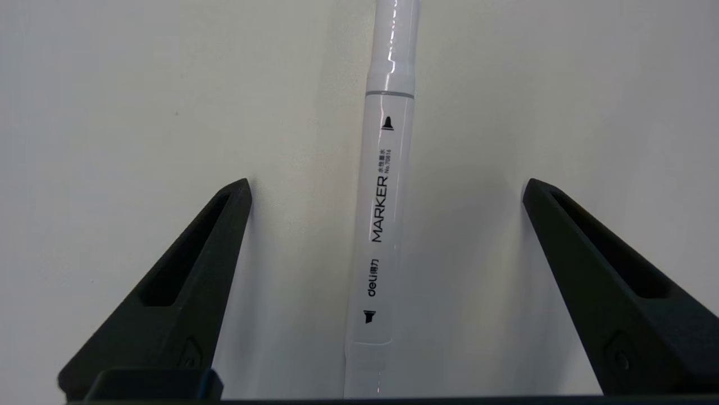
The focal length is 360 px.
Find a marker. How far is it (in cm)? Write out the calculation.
Position in the image: (390, 77)
Edge pixels: (357, 196), (403, 200)
Size in the image = sqrt((403 - 357)^2 + (200 - 196)^2) = 46 px
Real size: about 1.5 cm
Distance from the camera = focal length * real size / size in the image = 360 * 1.5 / 46 = 11.7 cm
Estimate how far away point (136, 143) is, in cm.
13.1
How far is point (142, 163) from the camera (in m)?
0.13
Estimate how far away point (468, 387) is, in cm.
13.5
